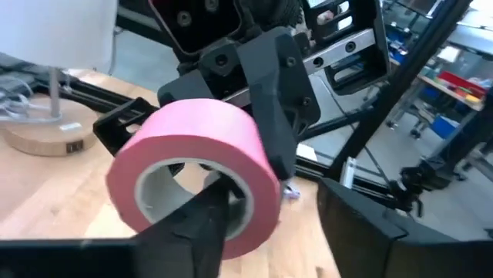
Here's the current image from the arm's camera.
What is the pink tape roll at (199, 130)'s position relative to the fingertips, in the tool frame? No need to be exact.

Roughly 2 cm left, 3 cm up and 2 cm back.

